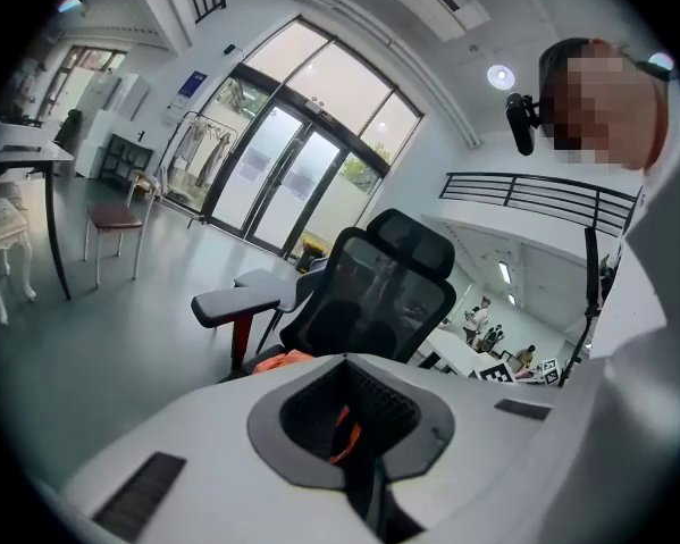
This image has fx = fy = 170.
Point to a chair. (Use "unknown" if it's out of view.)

<371, 289>

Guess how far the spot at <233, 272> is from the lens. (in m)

1.83

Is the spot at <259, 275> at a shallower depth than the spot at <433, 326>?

No.

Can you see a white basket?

No.

